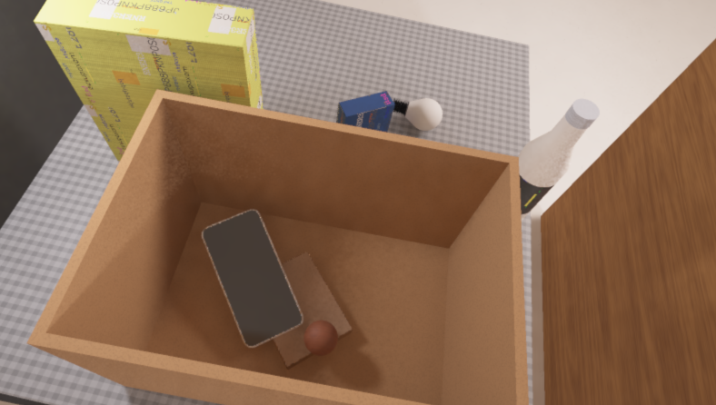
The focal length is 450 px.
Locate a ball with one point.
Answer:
(321, 338)

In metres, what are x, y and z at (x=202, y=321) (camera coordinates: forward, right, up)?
(0.565, -0.195, -0.149)

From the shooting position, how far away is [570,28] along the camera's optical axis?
190.6 centimetres

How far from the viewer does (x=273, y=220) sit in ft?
2.12

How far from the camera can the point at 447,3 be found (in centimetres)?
190.1

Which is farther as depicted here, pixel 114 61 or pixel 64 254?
pixel 64 254

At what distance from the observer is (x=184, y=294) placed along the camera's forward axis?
57.9cm

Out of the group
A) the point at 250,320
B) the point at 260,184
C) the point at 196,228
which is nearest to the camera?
the point at 250,320

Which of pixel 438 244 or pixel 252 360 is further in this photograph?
pixel 438 244

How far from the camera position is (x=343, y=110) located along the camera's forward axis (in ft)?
2.14

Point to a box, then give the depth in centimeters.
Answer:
[148, 53], 44.0 centimeters

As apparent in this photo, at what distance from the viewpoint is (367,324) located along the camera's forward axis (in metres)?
0.59

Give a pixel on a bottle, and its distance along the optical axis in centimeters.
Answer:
(552, 153), 54.8 centimeters

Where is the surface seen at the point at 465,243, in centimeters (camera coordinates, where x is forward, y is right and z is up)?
(57.5, 13.5, -5.2)

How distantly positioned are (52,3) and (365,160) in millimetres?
342

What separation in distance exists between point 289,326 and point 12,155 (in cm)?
43.0

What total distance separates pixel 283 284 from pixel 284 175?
0.437ft

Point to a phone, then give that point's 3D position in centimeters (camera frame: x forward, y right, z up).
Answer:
(252,278), at (55.2, -12.9, -9.2)

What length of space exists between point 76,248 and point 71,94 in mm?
415

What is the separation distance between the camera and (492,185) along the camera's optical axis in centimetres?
50.7

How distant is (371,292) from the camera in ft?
2.00
